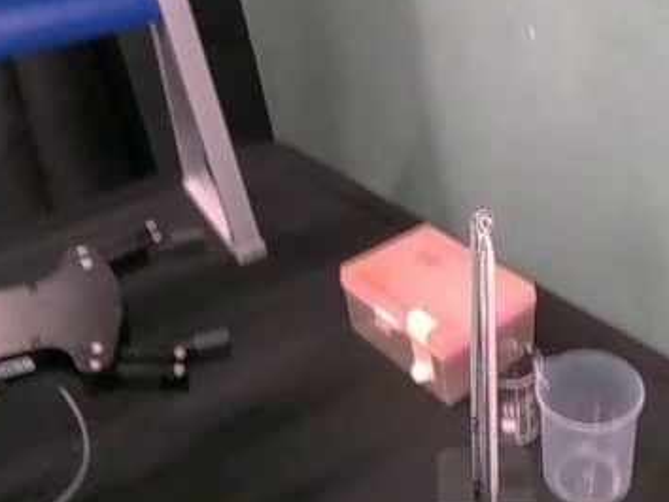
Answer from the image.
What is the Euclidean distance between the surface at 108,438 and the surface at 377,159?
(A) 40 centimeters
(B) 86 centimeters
B
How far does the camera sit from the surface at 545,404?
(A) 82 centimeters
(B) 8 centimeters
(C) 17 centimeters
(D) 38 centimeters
D
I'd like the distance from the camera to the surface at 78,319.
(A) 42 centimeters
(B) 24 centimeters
A
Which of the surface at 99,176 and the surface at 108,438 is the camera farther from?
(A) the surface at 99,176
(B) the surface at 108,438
A
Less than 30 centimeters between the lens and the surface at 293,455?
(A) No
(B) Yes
A
